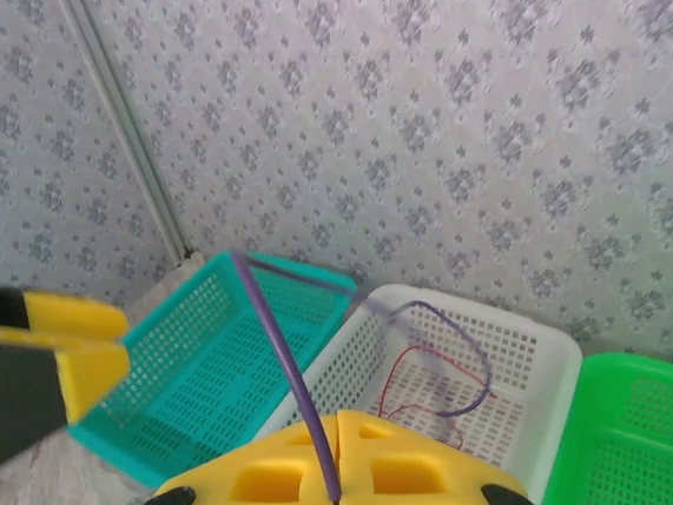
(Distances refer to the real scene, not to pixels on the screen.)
> need distance pixel (305, 317) to pixel (639, 498)
0.468 m.
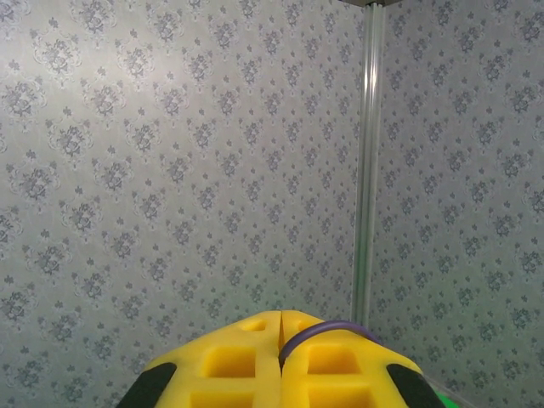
> need distance pixel (87, 93) to the metal corner post at (367, 170)
0.706 m.
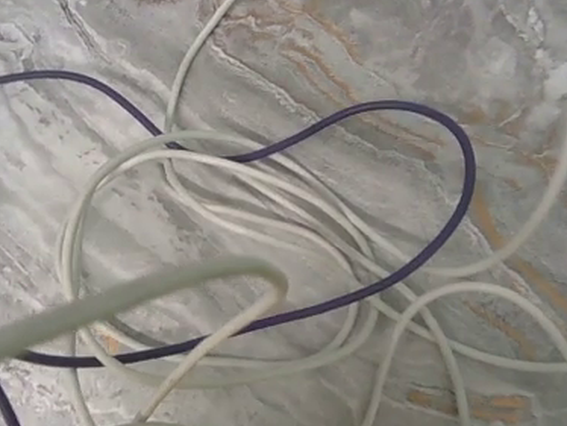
> need distance pixel (153, 396) to pixel (366, 167)
0.069 m.
